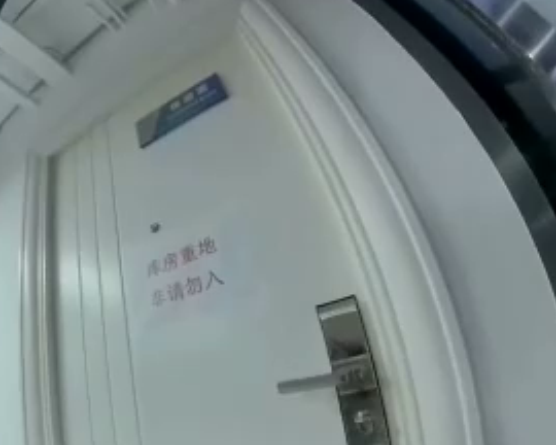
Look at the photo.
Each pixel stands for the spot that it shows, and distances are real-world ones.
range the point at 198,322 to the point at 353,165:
41 cm
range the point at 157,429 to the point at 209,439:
12 cm
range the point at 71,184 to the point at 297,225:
76 cm
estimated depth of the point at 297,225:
64 cm
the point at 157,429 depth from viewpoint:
50 cm
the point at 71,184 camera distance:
90 cm
